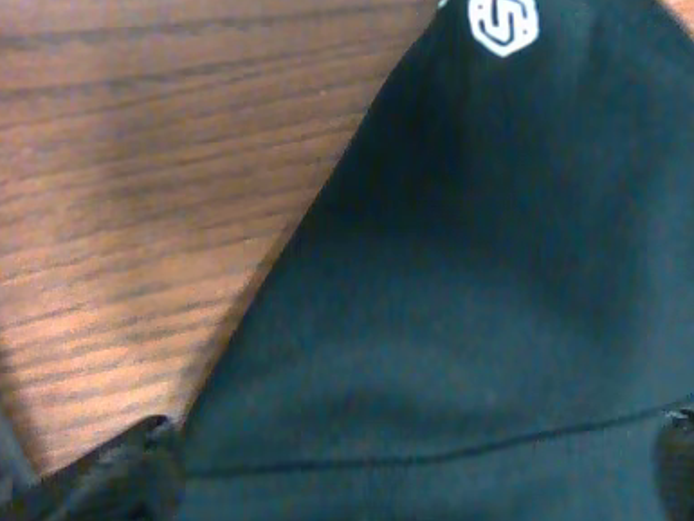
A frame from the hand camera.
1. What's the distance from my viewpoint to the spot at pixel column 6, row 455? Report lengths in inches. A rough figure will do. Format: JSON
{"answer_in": 6}
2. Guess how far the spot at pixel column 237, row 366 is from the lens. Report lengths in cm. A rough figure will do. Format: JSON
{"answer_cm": 16}
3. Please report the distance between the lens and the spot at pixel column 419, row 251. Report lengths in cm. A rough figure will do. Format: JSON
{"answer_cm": 16}
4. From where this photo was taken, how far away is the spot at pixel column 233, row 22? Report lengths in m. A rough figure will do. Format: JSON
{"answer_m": 0.16}
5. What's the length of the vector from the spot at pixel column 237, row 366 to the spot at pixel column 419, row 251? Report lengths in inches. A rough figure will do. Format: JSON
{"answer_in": 2}
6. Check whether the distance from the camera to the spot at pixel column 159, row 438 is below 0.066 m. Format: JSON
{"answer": false}
